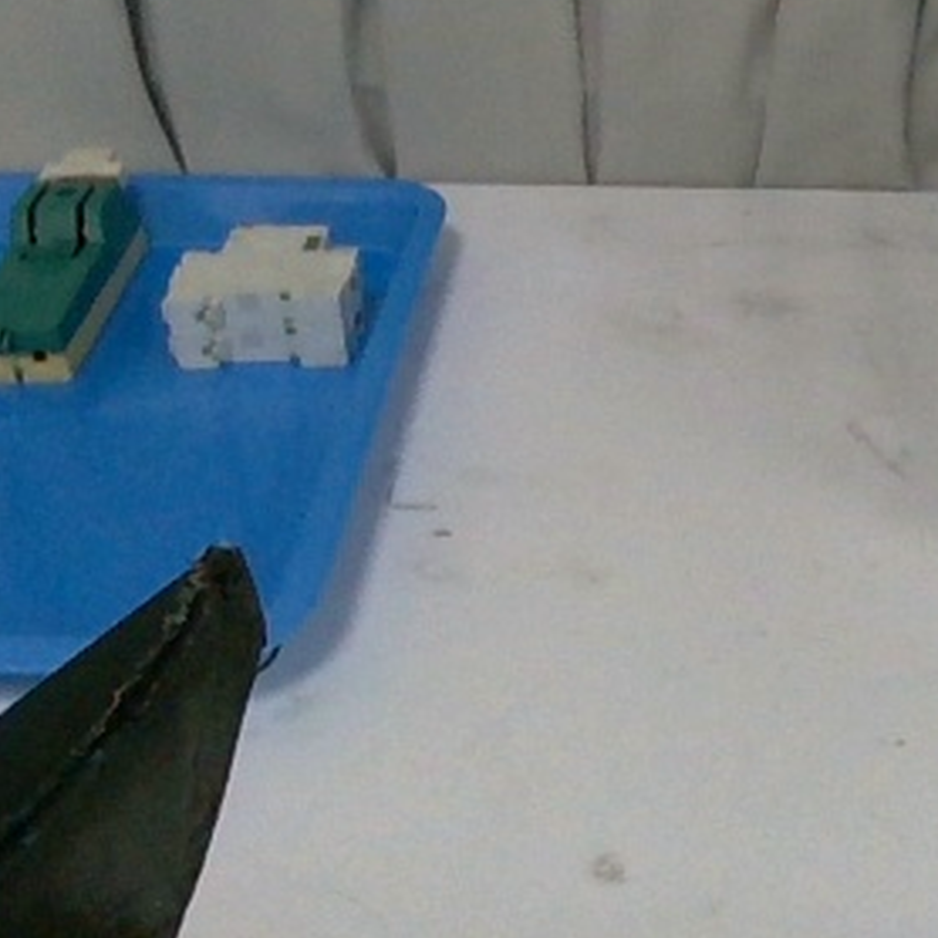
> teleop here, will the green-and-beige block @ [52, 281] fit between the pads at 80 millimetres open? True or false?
true
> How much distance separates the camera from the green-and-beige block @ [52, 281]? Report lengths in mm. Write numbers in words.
five hundred eighty-nine millimetres
